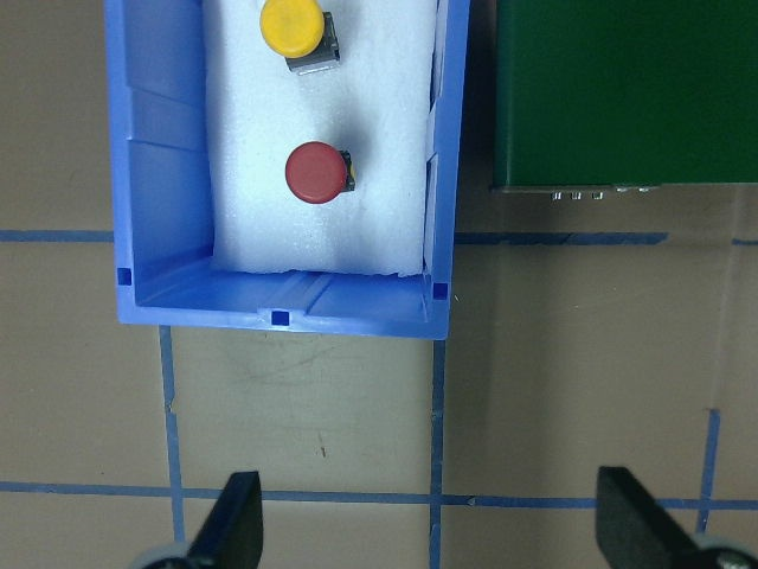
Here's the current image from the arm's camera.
Question: Which way should you move, and how far in each direction, so you point directly at the red button at pixel 316,171?
1) right 2 in, up 4 in
2) left 2 in, down 4 in
3) left 2 in, up 4 in
4) right 2 in, down 4 in
Answer: 3

Question: In this wrist-cam shot, is the yellow button at pixel 290,23 on the left or the right side of the fingers?
1) left
2) right
Answer: 1

Question: how much up/down does the arm need to go, in the gripper's frame, to face the yellow button at pixel 290,23 straight on
1) down 8 in
2) up 8 in
Answer: 2

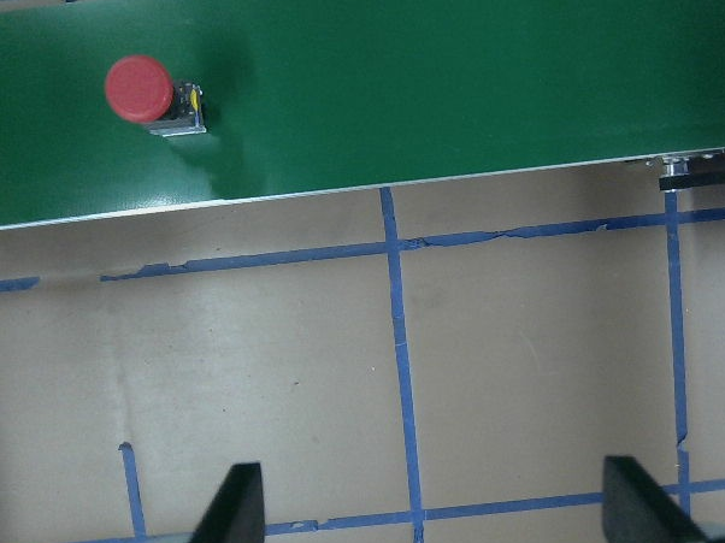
Question: Which way should you move, and how far in each direction, so you point directly at the red cap?
1) left 6 in, down 6 in
2) right 6 in, up 6 in
3) right 6 in, down 6 in
4) left 6 in, up 6 in
Answer: 4

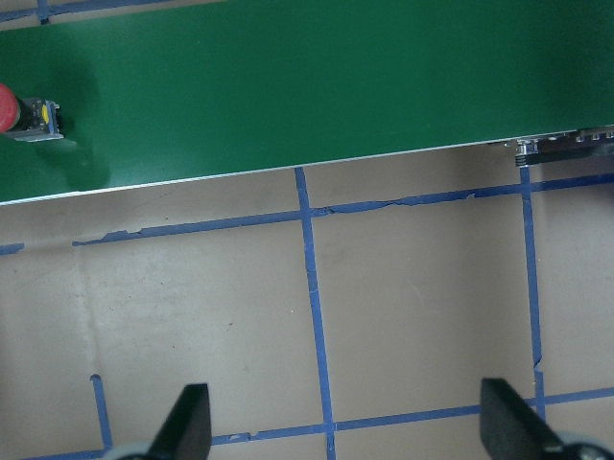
Question: Which way should you move, and how far in each direction, so you point directly at the red cap?
1) right 9 in, up 5 in
2) left 9 in, up 5 in
3) right 9 in, down 5 in
4) left 9 in, down 5 in
Answer: 2

